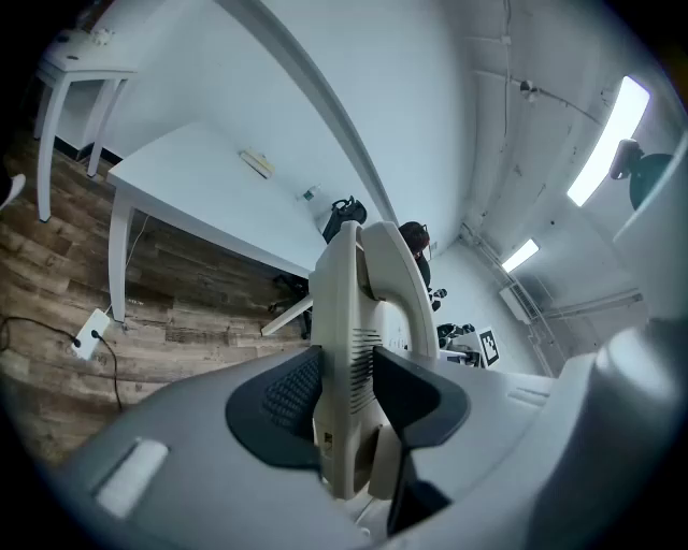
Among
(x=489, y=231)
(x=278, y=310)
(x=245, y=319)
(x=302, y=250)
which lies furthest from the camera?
(x=489, y=231)

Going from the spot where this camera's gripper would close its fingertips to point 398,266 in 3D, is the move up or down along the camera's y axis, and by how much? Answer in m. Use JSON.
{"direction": "up", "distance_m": 0.057}

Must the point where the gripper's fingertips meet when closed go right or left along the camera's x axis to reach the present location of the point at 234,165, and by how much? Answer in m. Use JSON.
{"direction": "left", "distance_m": 0.527}

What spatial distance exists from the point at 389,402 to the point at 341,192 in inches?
71.73

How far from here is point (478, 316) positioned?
336.7 centimetres

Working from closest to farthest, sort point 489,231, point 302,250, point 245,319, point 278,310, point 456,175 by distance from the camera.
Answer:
point 302,250, point 245,319, point 278,310, point 456,175, point 489,231

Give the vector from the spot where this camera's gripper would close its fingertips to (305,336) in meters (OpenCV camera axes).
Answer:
(-0.398, 0.550, 1.324)

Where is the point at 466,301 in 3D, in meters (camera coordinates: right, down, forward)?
(3.032, 0.742, 3.598)

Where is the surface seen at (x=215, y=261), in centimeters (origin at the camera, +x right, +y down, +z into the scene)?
(-99.8, -8.2, 103.1)

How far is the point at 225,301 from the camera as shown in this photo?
3.101 feet

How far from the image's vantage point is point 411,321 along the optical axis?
0.353 ft

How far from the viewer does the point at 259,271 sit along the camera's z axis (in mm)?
1415

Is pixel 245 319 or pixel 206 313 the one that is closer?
pixel 206 313

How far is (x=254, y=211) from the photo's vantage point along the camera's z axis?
52.9 centimetres

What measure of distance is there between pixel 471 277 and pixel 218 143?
199.31 inches

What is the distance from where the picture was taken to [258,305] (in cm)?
118.1

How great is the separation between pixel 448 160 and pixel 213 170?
2.592 meters

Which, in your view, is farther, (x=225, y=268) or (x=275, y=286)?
(x=275, y=286)

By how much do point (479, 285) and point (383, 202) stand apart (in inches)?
141.04

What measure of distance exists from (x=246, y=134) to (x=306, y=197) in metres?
0.659

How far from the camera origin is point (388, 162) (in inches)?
57.71

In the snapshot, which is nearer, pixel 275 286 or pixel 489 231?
pixel 275 286

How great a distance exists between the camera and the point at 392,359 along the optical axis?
0.080 meters

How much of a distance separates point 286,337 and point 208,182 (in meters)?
1.188

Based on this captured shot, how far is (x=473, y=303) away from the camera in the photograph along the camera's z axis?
3503 mm

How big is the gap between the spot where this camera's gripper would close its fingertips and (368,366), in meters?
0.015

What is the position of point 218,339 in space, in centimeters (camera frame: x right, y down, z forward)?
(-74.8, 39.4, 76.0)
